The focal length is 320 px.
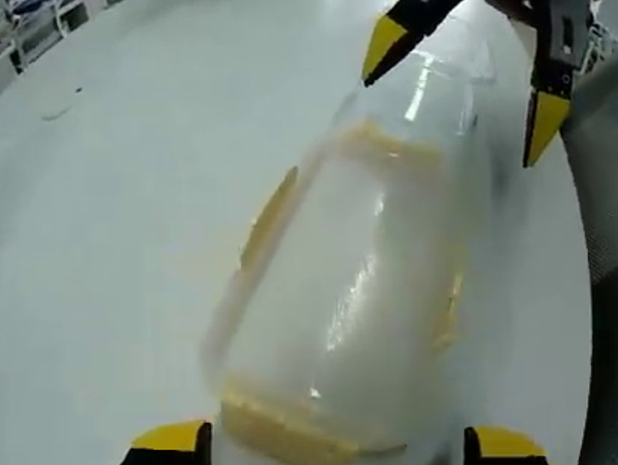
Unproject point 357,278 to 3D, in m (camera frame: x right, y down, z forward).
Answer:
(0.026, 0.024, 0.167)

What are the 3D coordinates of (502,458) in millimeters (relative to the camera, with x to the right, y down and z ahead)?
(59, 68, 67)

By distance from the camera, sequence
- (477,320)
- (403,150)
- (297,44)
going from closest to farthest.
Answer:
(477,320) → (403,150) → (297,44)

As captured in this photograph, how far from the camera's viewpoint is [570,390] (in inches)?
4.83

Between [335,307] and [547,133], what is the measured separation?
15.5 cm

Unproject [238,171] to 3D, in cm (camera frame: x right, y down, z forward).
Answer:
(-4.8, -4.2, 21.4)

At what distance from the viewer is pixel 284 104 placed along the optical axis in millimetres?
256

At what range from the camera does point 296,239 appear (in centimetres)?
18.1

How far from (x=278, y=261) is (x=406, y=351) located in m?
0.082

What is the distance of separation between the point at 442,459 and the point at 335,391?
2.52 inches

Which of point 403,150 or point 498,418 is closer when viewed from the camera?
point 498,418

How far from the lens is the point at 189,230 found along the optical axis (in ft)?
0.620

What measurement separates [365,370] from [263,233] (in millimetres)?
95

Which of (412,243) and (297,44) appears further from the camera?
(297,44)

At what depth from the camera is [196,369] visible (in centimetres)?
14.3

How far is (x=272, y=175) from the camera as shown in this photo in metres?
0.209

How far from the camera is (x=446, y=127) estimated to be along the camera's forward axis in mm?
239

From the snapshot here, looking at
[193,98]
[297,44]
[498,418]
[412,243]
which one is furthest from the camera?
[297,44]

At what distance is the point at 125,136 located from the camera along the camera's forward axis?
25.0 centimetres

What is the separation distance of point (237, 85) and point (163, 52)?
0.621ft

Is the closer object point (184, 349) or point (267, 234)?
point (184, 349)

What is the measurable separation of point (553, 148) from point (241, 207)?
0.952 feet

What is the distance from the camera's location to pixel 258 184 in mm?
205
